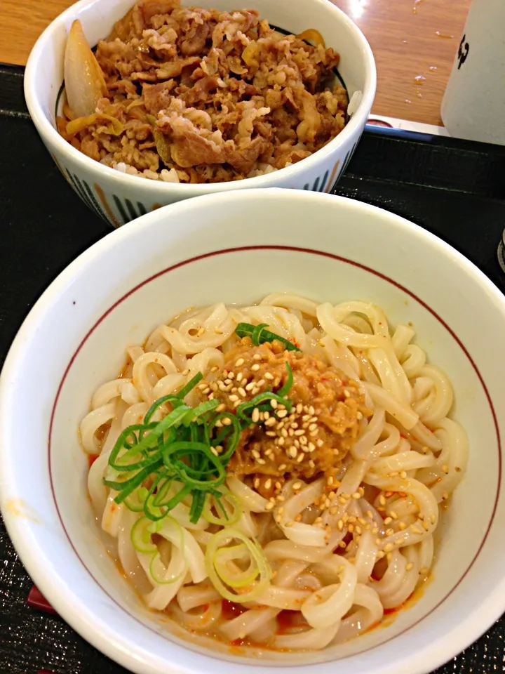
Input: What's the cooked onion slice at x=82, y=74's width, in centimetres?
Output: About 1.7 cm across.
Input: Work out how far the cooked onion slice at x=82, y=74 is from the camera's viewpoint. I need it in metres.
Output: Roughly 0.355 m from the viewpoint.
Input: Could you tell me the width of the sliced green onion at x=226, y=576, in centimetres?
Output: 1.9 cm wide.
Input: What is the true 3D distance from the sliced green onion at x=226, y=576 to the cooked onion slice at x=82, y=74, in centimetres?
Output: Estimated: 22.5 cm.
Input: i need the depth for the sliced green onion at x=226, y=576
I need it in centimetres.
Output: Depth: 26.3 cm.
